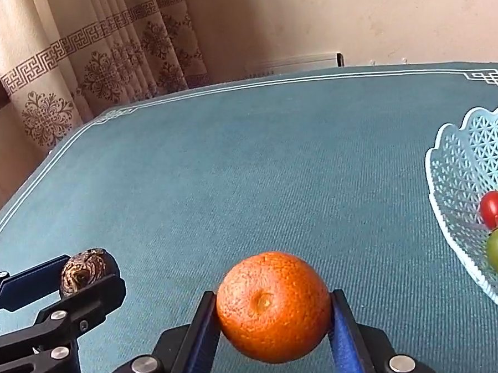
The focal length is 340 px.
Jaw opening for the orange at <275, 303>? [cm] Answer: 3 cm
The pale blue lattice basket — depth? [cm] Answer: 22 cm
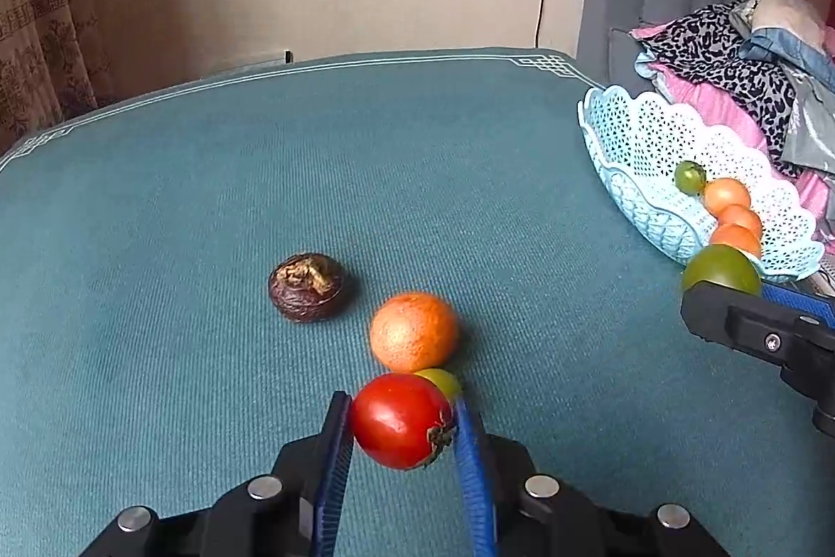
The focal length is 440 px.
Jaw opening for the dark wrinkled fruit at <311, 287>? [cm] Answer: 4 cm
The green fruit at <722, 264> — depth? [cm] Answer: 12 cm
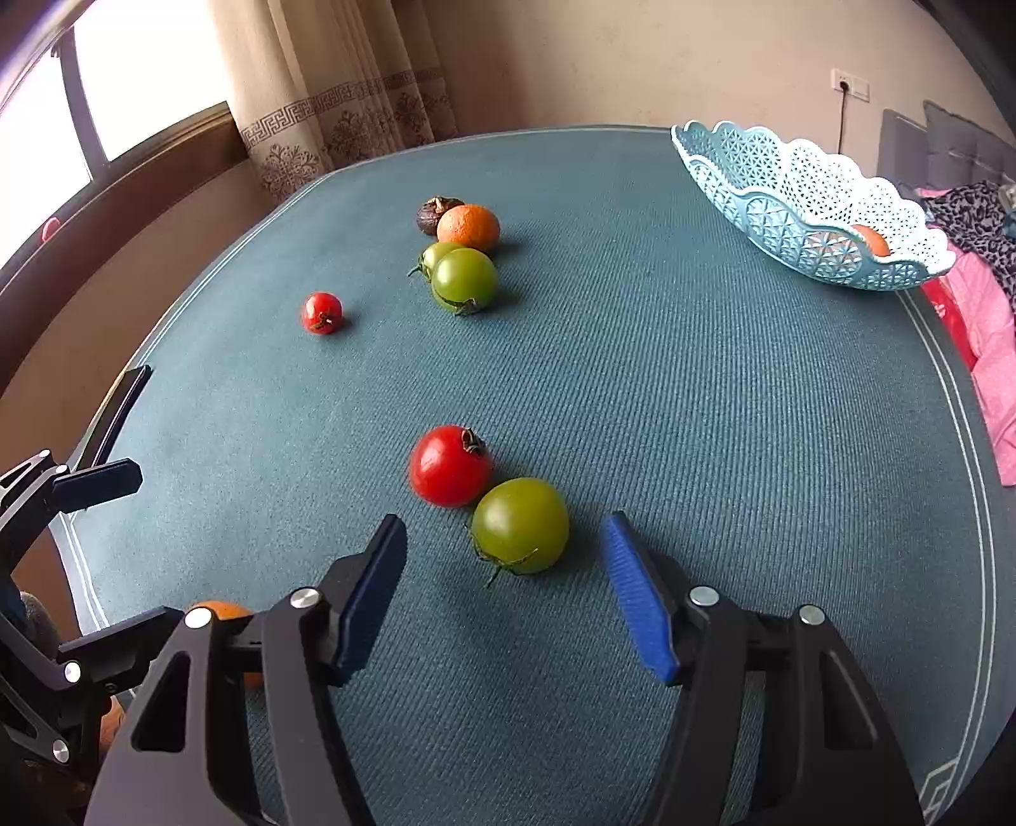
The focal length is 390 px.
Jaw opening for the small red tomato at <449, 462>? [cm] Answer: 3 cm
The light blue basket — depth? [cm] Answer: 22 cm
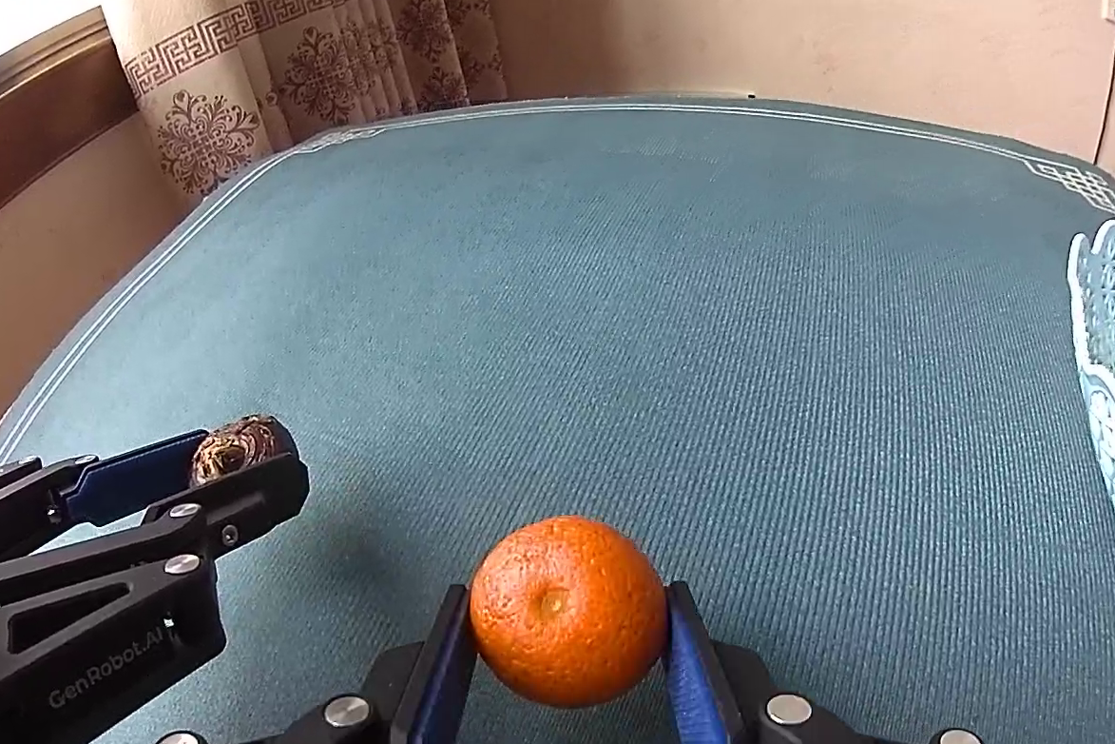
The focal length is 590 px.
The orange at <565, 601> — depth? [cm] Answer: 10 cm
